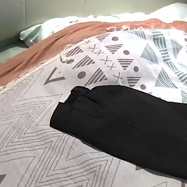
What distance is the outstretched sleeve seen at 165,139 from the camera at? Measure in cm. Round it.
About 28 cm from the camera.
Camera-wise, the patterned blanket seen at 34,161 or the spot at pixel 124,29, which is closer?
The patterned blanket seen at 34,161 is nearer.
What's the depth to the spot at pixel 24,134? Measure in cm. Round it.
27 cm from the camera.
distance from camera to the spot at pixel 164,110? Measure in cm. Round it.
Approximately 34 cm.
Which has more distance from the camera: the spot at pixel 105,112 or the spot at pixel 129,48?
The spot at pixel 129,48.
